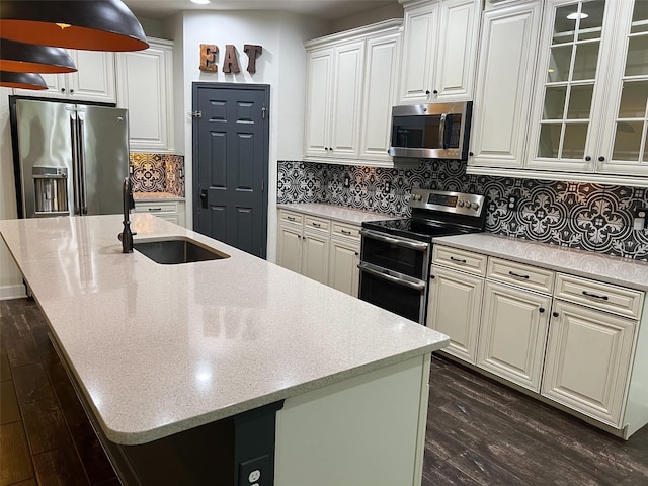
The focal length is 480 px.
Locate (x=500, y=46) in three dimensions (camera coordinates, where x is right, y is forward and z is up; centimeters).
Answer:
(115, 316, 128)

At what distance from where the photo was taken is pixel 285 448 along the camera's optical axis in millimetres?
1258

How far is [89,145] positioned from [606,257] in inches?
165

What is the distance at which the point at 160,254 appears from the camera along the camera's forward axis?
2.91 meters

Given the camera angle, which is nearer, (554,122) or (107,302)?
(107,302)

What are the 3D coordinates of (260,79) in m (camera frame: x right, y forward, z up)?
(-0.64, 4.87, 1.65)

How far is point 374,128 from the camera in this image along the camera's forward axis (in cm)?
425

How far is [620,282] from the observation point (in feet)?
7.97

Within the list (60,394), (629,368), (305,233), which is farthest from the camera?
(305,233)

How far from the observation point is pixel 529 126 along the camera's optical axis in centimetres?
306

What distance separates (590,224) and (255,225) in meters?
3.15

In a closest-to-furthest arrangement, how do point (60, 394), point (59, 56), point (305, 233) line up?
point (59, 56) < point (60, 394) < point (305, 233)

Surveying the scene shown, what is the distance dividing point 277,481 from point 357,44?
12.9 feet

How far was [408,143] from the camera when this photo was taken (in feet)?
12.5

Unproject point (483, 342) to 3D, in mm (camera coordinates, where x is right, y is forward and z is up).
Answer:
(1033, 3135, -646)

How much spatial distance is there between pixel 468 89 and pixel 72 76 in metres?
3.55

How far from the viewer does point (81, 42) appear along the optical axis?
1626 mm

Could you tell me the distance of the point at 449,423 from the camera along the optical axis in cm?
266

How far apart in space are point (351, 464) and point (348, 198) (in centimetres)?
386

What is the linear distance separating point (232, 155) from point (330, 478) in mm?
4016

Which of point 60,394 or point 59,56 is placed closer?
point 59,56

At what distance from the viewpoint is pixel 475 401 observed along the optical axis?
2916 millimetres
